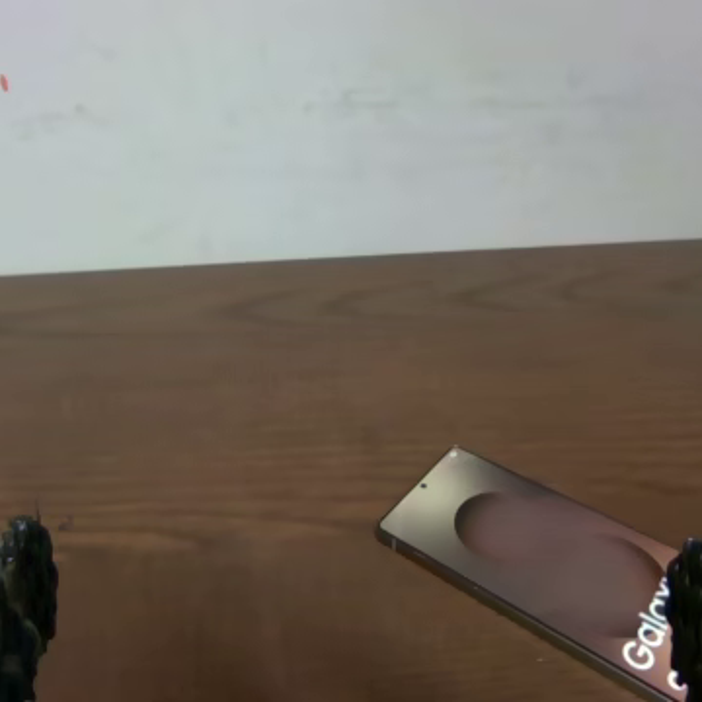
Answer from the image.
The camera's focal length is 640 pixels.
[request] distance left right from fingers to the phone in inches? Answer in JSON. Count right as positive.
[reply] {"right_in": 3.3}
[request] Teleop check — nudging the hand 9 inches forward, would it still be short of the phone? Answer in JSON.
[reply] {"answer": false}
